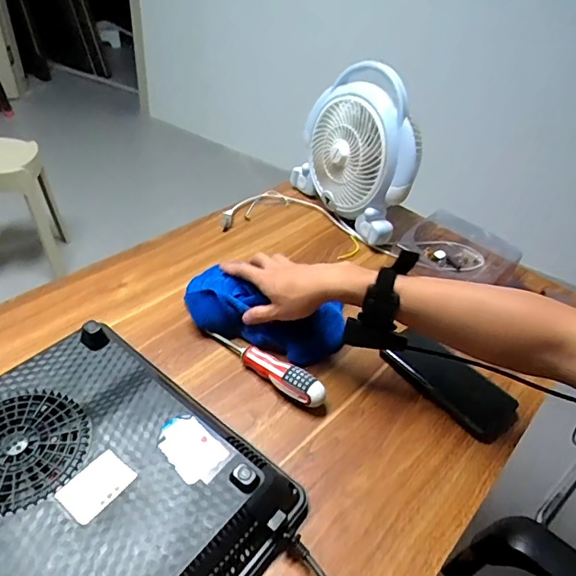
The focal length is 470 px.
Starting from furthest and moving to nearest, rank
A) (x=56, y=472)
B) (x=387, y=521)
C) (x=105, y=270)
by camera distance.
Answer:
(x=105, y=270)
(x=387, y=521)
(x=56, y=472)

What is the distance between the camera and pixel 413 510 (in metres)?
0.472

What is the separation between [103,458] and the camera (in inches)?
16.72

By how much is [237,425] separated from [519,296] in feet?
1.061

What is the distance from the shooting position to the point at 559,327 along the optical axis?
0.433m

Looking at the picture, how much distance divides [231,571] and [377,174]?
58.2 centimetres

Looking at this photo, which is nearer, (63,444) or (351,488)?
(63,444)

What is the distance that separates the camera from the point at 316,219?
84.1cm

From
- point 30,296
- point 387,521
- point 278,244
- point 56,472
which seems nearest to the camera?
point 56,472

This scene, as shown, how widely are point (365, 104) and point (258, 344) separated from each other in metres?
0.428

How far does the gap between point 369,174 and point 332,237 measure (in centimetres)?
12.4

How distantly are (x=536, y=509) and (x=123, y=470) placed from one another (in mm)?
1208

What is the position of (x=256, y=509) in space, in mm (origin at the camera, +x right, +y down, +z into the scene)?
(-28, 193, 407)

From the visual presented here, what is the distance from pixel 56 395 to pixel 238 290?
23.9cm

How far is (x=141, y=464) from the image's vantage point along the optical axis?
42.2 centimetres

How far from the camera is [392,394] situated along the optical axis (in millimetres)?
572

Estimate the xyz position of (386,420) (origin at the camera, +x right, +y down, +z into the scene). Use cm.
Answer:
(11.4, 15.3, 53.9)

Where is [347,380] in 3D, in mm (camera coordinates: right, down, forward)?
(74, 116, 586)

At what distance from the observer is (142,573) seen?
35.9 cm

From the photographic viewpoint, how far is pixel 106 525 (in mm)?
382

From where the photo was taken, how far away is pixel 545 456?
119.2 centimetres

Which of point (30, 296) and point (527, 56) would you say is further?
point (30, 296)

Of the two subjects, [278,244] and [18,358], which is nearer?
[18,358]
